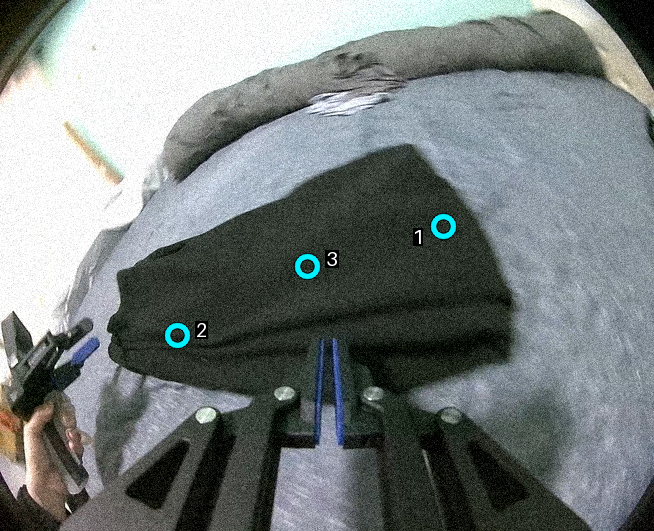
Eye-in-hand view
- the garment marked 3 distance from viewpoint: 7.2 inches
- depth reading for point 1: 6.0 inches
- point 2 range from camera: 7.8 inches
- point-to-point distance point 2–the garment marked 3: 5.5 inches
